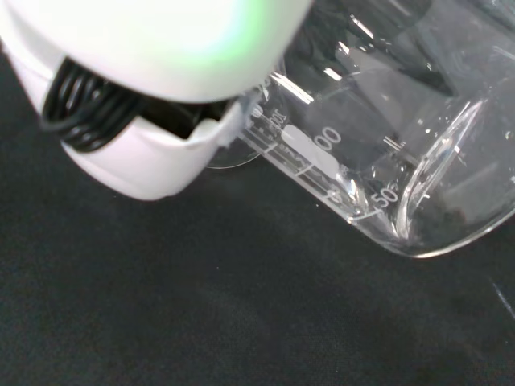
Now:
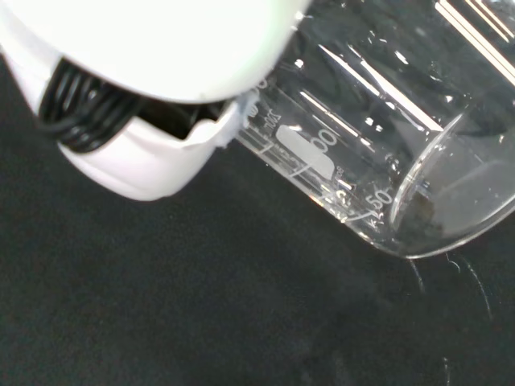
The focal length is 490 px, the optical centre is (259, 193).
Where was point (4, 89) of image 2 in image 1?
[63, 167]
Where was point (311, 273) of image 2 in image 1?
[382, 336]
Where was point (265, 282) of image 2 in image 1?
[329, 348]
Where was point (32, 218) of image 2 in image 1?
[83, 288]
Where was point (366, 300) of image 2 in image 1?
[457, 367]
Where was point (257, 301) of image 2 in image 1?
[320, 372]
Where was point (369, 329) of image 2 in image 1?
out of view
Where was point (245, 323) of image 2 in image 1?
out of view
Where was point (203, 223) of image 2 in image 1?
[254, 282]
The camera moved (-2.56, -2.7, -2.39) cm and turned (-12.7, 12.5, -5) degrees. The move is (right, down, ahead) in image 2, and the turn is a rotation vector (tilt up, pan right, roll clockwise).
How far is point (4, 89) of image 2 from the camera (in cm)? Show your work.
Same point in image 1: (63, 167)
Lens distortion: small
With the camera's turn undone = (63, 167) rotated by (12.7, -12.5, 5) degrees = (-79, 18)
Parallax in x = -79 − 4 = -83 px
Pixels from centre = -79 − 259 = -338 px
Depth = (focal length × move right − pixels from centre × move ahead) / parallax = (490 × (-2.56) − (-338) × (-2.39)) / (-83) = (-1254.4 − 807.82) / (-83) = -2062.22 / (-83) = 24.8 cm
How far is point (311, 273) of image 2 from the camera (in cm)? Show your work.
Same point in image 1: (382, 336)
Lens distortion: small
With the camera's turn undone = (382, 336) rotated by (12.7, -12.5, 5) degrees = (262, 226)
Parallax in x = 262 − 311 = -49 px
Pixels from centre = 262 − 259 = 3 px
Depth = (focal length × move right − pixels from centre × move ahead) / parallax = (490 × (-2.56) − 3 × (-2.39)) / (-49) = (-1254.4 − (-7.17)) / (-49) = -1247.23 / (-49) = 25.5 cm
